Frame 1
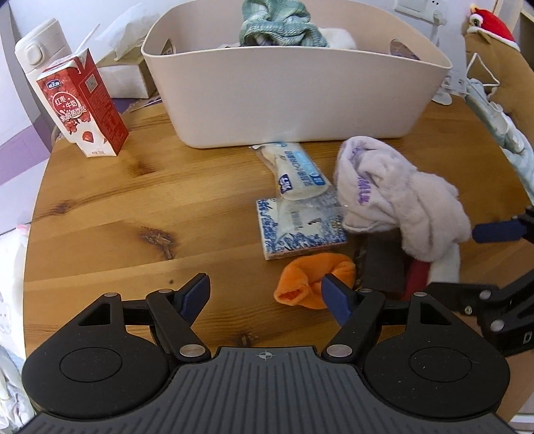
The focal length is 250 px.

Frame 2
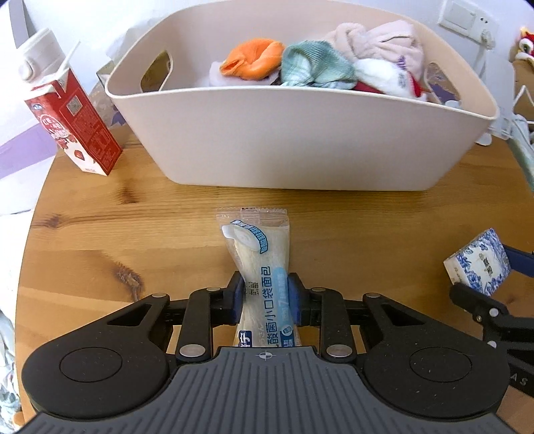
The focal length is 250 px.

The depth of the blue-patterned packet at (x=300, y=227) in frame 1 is 7.3in.
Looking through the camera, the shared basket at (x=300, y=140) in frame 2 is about 5.9in away.
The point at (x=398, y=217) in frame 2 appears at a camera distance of 8.4in.
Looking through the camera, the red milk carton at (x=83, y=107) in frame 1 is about 6.8in away.
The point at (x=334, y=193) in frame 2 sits 8.8in from the camera.
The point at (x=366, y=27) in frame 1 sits 10.7in from the camera.
